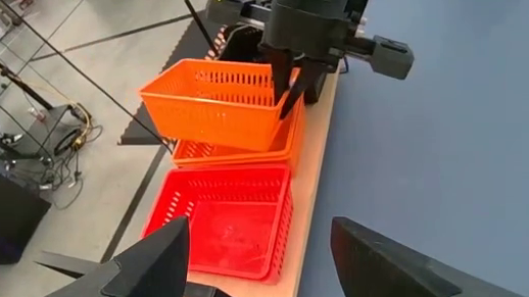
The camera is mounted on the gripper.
Straight-line distance, gripper fingertips to the orange basket near <243, 155>?
[1] 24.4 centimetres
[2] 3.2 centimetres
[3] 12.4 centimetres
[4] 6.3 centimetres
1
